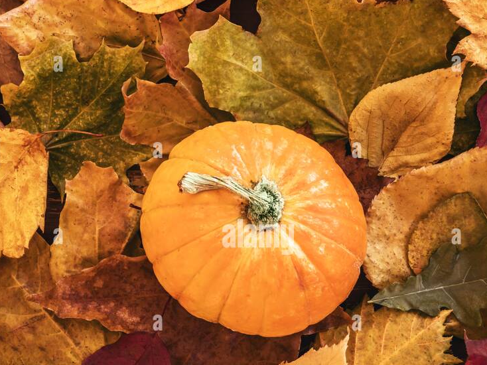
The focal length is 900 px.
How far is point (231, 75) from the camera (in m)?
0.519
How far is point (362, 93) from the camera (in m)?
0.528
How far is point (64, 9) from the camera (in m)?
0.518
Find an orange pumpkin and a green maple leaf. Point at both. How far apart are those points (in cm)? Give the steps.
Orange pumpkin: at (253, 228), depth ≈ 48.4 cm
Green maple leaf: at (77, 105), depth ≈ 52.4 cm
Gap in the image plane ≈ 12.6 cm
Depth gap = 52.4 − 48.4 = 4.0 cm
Straight-line distance = √(gap in the image plane² + depth gap²) = √(12.6² + 4.0²) = 13.2 cm
